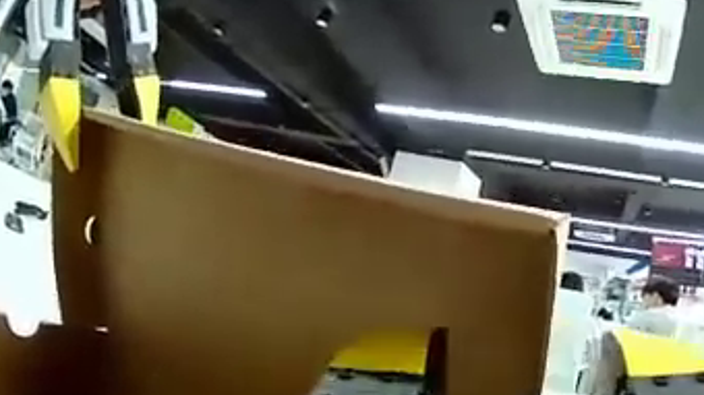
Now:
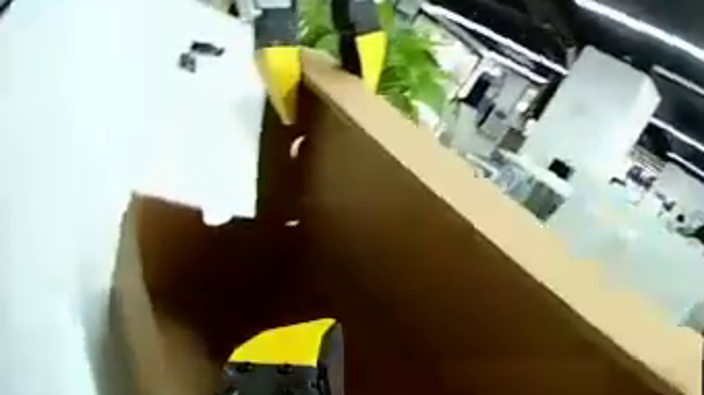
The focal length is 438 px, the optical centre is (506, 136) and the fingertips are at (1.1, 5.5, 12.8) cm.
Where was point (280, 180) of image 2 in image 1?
[78, 273]
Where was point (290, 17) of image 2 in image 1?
[78, 59]
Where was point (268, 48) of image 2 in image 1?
[52, 79]
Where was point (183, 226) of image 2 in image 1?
out of view
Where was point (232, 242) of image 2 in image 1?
[46, 363]
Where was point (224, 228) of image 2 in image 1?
[34, 339]
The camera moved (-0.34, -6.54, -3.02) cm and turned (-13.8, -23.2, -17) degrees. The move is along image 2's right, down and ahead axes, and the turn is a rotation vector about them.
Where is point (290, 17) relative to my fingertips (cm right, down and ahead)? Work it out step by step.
In image 1: (78, 59)
Lens distortion: too large to triangulate
Depth ≈ 21.6 cm
Right of the camera ≈ -12.0 cm
Down from the camera ≈ -6.6 cm
Offset = (right, down, depth) - fingertips = (-12.0, -6.6, 21.6) - (1.1, 5.5, 12.8) = (-13.1, -12.1, 8.8) cm
If I closed now, would that point be between the fingertips? no
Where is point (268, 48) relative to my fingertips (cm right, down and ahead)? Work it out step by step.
In image 1: (52, 79)
Lens distortion: too large to triangulate
Depth ≈ 21.0 cm
Right of the camera ≈ -13.0 cm
Down from the camera ≈ -4.8 cm
Offset = (right, down, depth) - fingertips = (-13.0, -4.8, 21.0) - (1.1, 5.5, 12.8) = (-14.1, -10.3, 8.2) cm
If I closed now, would that point be between the fingertips? no
